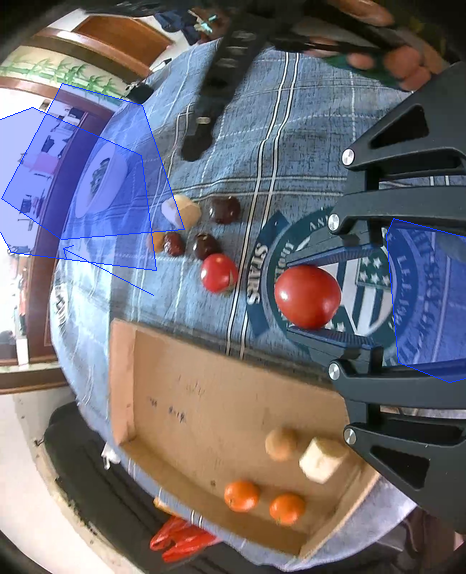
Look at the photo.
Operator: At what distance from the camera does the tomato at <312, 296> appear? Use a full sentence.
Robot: The depth at the tomato at <312, 296> is 9.9 centimetres.
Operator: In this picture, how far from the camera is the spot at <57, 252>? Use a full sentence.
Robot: The spot at <57, 252> is at a depth of 64.5 centimetres.
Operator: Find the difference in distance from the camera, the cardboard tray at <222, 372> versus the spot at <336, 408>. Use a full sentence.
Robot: From the camera, the cardboard tray at <222, 372> is more distant than the spot at <336, 408> by 5.4 centimetres.
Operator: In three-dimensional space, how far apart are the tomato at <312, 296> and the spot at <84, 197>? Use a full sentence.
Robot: distance from the tomato at <312, 296> to the spot at <84, 197> is roughly 45.3 centimetres
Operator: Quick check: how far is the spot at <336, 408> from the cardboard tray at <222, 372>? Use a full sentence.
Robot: As the crow flies, the spot at <336, 408> to the cardboard tray at <222, 372> is 10.4 centimetres.
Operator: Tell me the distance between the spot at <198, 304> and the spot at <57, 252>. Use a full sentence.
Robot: The distance from the spot at <198, 304> to the spot at <57, 252> is 80.8 centimetres.
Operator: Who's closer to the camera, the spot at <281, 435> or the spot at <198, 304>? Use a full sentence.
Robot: Between the spot at <281, 435> and the spot at <198, 304>, the one closer to the camera is the spot at <281, 435>.
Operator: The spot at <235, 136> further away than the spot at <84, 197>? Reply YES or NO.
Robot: NO.
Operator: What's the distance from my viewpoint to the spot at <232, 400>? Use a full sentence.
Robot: From the viewpoint of this photo, the spot at <232, 400> is 18.7 centimetres away.
